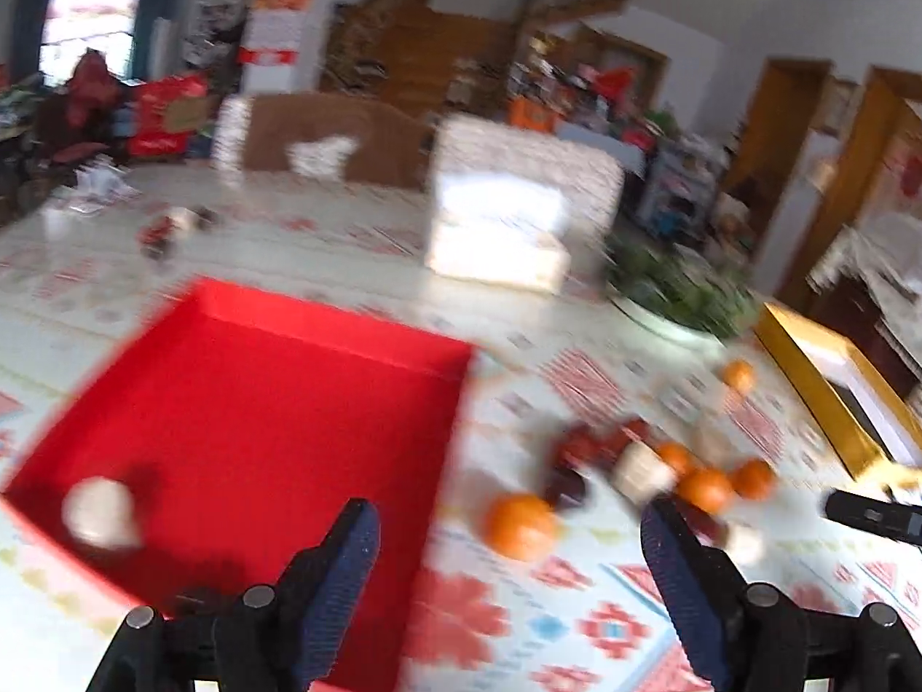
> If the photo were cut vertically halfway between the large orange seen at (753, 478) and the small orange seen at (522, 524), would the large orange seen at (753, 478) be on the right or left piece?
right
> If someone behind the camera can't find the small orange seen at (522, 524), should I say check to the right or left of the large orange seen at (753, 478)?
left
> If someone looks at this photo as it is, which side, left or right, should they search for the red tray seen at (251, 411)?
left
